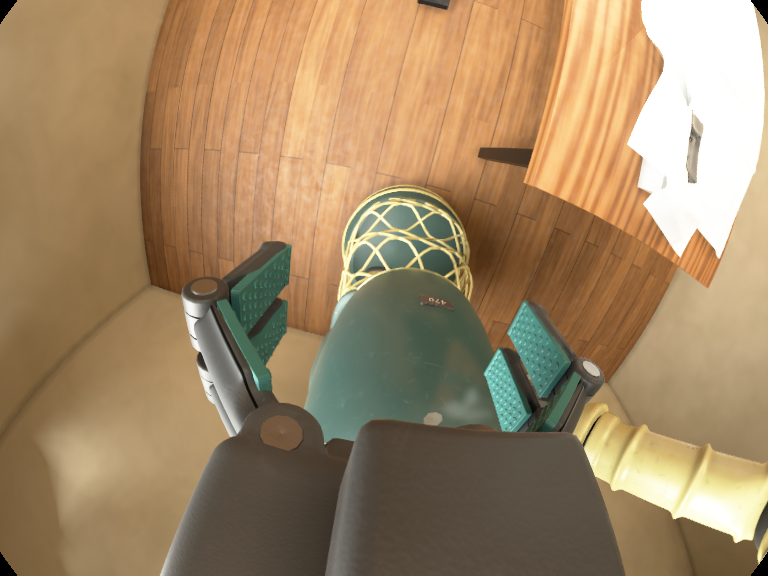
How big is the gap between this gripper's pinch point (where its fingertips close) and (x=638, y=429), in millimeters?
399

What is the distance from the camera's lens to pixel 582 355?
5.459 ft

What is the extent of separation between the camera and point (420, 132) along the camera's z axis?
44.10 inches

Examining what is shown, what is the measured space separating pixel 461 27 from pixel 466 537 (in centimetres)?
150.3

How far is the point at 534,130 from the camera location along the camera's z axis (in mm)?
1055

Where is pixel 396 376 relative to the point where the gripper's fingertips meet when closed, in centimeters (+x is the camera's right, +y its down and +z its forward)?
(0.7, 9.3, 19.4)

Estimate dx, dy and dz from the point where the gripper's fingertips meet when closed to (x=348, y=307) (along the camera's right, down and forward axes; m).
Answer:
(-0.079, 0.024, 0.423)

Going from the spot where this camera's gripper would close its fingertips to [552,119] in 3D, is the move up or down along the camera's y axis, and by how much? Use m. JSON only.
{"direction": "up", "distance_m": 0.385}

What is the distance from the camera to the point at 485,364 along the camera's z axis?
0.379 metres

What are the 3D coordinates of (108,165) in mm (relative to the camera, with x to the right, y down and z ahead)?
(-1566, -696, 931)

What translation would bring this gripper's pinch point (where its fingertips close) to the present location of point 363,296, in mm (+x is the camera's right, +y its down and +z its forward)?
(-48, 2, 410)

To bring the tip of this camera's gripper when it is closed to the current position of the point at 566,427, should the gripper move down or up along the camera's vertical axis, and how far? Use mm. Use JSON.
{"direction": "down", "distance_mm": 26}

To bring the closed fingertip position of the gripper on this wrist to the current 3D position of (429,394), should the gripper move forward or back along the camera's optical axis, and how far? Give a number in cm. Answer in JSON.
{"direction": "forward", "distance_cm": 17.1}

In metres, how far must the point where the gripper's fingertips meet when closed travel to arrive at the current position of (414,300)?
0.339

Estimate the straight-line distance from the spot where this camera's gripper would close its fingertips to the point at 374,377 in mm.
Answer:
223

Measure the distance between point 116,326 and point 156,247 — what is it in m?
0.602

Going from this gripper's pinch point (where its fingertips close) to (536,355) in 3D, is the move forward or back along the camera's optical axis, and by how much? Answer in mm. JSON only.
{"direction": "back", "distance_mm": 30}

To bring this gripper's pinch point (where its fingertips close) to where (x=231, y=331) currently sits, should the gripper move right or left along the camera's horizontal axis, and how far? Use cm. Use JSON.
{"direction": "left", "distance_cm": 4.8}

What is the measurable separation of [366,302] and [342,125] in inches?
39.12

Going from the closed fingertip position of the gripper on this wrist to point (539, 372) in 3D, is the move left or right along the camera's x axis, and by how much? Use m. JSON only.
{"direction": "right", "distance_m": 0.056}
